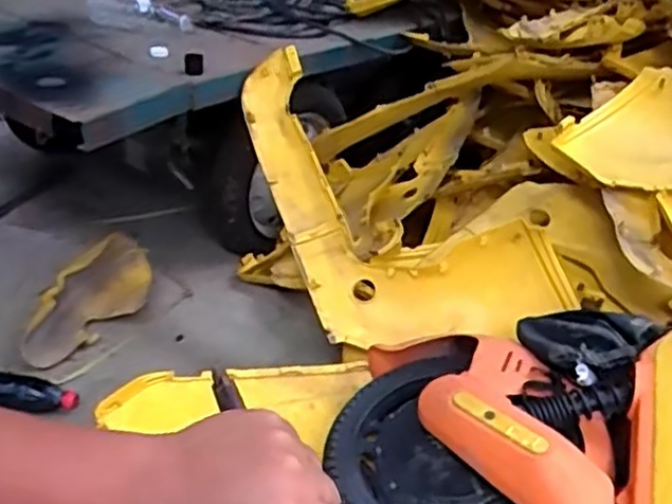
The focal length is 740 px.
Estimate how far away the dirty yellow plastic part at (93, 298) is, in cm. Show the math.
Edges: (20, 349), (148, 257)
Physical size ≈ 31.5 cm
Apparent size = √((148 − 20)² + (349 − 257)²) = 158 px
Depth = focal length × physical size ÷ apparent size = 740 × 31.5 ÷ 158 = 147.5 cm
